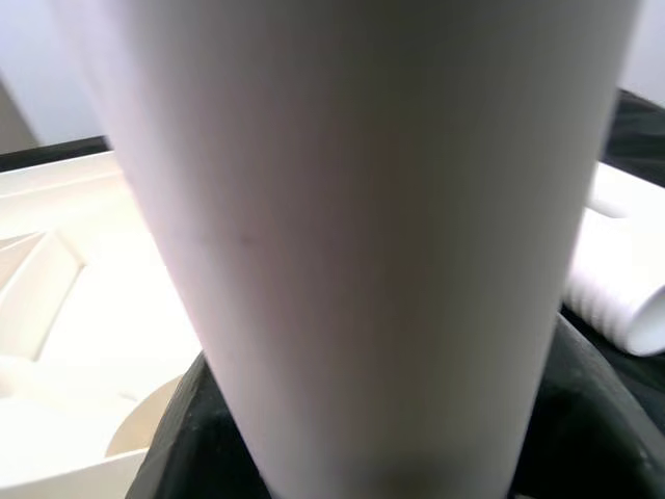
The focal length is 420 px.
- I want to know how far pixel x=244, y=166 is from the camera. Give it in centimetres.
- 4.2 cm.
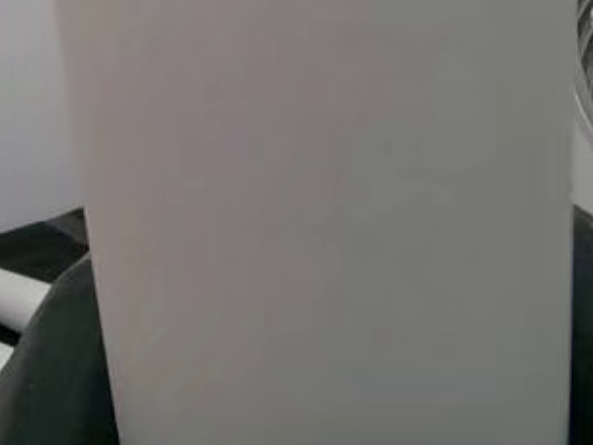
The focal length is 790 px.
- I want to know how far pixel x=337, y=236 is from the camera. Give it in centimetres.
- 5.5 cm.
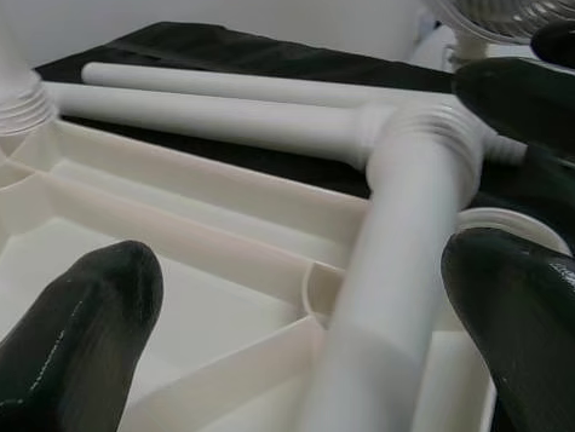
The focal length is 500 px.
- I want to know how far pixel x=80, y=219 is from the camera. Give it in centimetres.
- 28.1 cm.
